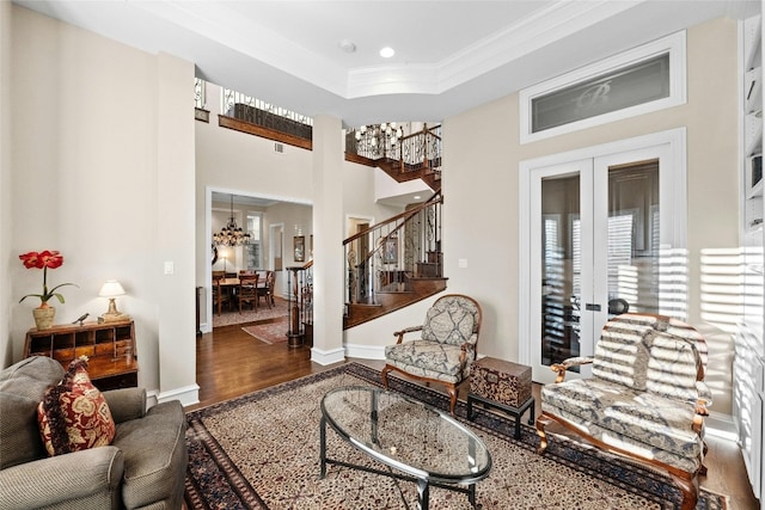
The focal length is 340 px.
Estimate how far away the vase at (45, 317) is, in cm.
257.8
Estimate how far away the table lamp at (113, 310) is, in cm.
283.8
